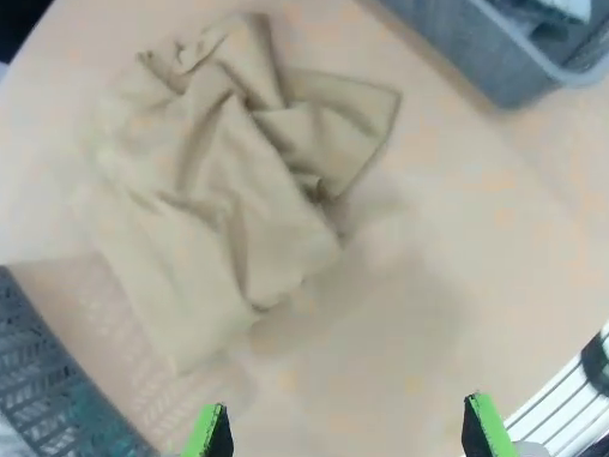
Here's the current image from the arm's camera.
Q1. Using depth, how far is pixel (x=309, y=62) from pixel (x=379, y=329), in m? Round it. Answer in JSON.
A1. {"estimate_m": 0.21}

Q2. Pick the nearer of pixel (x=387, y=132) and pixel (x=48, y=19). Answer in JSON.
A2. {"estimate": "pixel (x=387, y=132)"}

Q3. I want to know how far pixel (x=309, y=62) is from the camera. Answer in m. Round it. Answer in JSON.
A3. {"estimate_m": 0.32}

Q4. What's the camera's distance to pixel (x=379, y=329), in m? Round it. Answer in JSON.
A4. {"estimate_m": 0.33}

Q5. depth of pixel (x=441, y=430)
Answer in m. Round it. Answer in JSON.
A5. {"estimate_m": 0.32}

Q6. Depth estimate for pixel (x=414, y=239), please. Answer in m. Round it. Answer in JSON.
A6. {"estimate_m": 0.32}

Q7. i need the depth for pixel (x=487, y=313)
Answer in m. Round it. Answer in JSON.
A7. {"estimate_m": 0.31}

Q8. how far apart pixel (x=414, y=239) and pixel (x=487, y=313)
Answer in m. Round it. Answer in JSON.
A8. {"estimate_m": 0.08}

